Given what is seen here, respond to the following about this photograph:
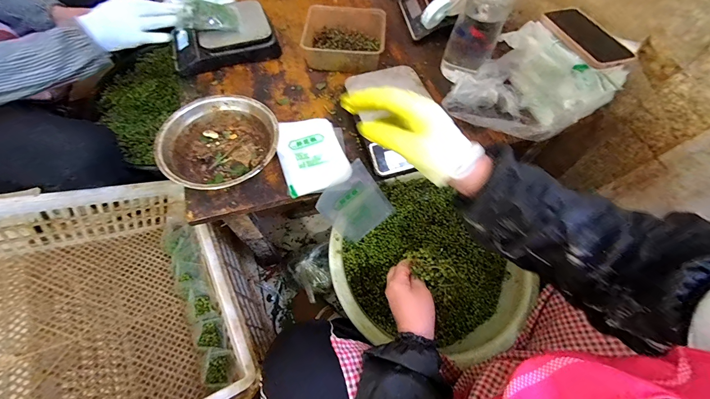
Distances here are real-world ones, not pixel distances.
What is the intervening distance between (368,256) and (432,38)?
1.713 ft

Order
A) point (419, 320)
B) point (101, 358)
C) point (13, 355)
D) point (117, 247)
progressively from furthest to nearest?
1. point (117, 247)
2. point (101, 358)
3. point (13, 355)
4. point (419, 320)

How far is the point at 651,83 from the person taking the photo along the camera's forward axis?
510mm

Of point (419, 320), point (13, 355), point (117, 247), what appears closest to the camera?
point (419, 320)

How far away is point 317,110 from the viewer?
594 mm

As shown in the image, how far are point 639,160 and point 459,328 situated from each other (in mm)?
461

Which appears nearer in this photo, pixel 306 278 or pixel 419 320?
pixel 419 320

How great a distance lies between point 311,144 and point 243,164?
0.415 feet

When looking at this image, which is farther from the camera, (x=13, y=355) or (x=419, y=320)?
(x=13, y=355)

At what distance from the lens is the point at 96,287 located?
0.618 m

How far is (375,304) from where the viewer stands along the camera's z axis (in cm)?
57.5

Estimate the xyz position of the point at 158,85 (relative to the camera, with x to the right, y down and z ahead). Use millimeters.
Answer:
(-511, -297, 774)

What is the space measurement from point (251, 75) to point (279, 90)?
0.245 ft

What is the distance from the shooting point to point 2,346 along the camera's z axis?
504 mm

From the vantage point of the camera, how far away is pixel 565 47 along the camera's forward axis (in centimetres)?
52.1

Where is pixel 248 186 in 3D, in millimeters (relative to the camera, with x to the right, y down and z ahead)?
(-183, -22, 514)

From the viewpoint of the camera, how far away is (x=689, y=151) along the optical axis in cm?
48.3

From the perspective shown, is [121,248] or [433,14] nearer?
[433,14]

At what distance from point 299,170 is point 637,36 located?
62.8 cm

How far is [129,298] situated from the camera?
62.8cm

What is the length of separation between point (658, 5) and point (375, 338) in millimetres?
699

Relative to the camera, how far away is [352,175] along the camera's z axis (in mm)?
516

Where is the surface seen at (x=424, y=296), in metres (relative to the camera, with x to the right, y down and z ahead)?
(0.094, 0.132, 0.404)
